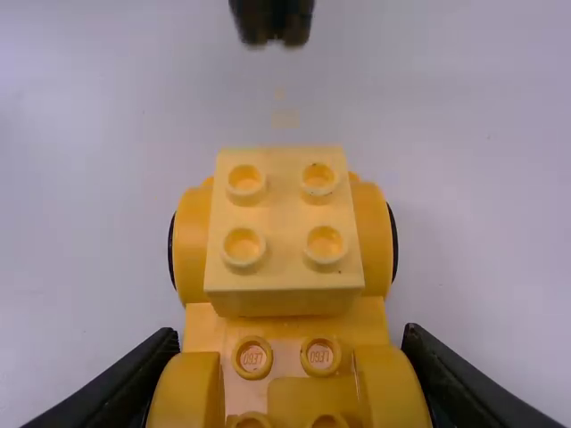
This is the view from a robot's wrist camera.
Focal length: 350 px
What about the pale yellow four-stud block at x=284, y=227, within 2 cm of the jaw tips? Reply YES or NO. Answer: NO
